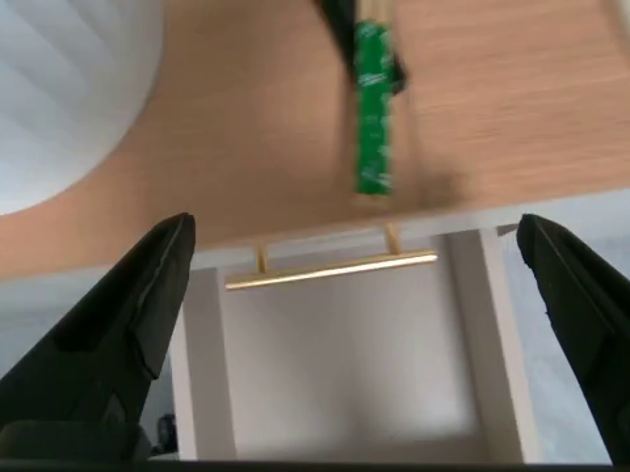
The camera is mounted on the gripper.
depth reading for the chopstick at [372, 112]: 18 centimeters
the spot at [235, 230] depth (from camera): 18 centimeters
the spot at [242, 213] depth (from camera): 19 centimeters
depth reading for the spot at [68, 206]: 19 centimeters
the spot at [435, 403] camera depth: 56 centimeters
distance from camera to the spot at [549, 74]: 19 centimeters
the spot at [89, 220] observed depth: 19 centimeters
